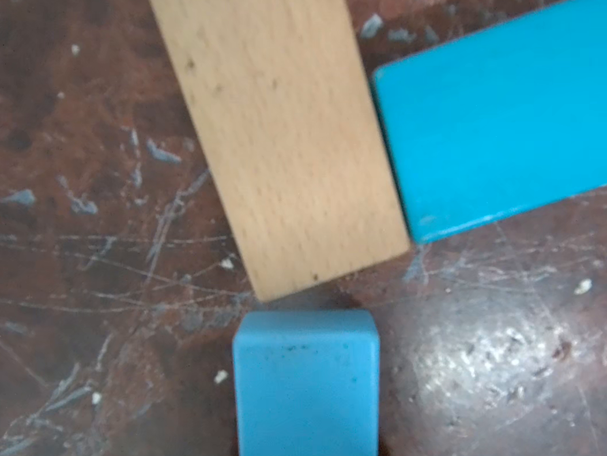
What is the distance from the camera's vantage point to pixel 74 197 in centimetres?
8.5

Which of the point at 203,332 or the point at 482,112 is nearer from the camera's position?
the point at 482,112

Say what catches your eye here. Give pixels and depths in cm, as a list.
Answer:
- tan block [274, 98]: 6.7 cm
- teal block [596, 80]: 6.6 cm
- light-blue block [303, 429]: 7.6 cm

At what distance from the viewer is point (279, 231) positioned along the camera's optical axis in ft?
0.230

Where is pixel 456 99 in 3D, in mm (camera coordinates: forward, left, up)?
(67, -26, 20)

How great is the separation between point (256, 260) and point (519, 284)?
0.059 m

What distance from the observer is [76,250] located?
8.7cm

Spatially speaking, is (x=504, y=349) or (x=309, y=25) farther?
(x=504, y=349)

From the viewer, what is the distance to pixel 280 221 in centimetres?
7.0

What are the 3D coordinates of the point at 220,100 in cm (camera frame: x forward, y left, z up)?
(6.8, 1.4, 2.0)

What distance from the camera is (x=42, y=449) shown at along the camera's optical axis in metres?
0.093

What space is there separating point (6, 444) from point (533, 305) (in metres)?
0.130

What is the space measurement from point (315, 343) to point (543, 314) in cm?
5.4

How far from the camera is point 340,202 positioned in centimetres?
6.9

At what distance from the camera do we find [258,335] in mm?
75

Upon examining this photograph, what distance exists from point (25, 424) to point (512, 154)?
0.121 metres

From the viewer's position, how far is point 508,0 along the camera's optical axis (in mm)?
78

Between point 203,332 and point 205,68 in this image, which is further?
point 203,332
